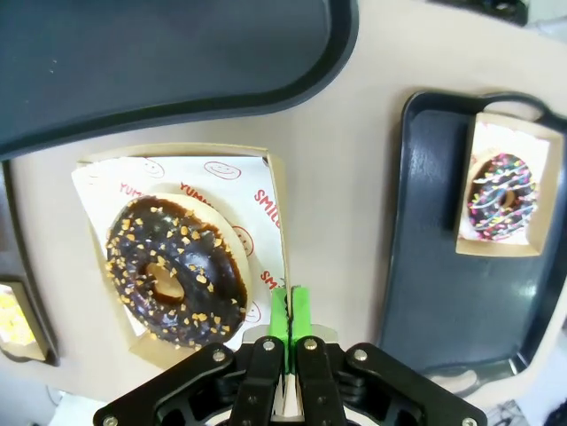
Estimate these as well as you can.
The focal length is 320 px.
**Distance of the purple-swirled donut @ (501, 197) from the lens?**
Approx. 27.3 centimeters

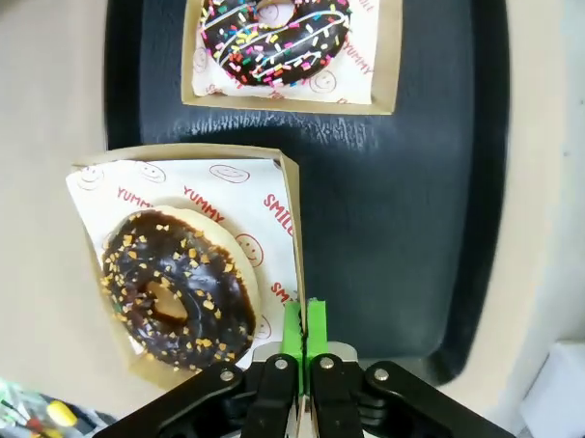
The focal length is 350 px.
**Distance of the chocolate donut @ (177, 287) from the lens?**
Approx. 15.2 centimeters

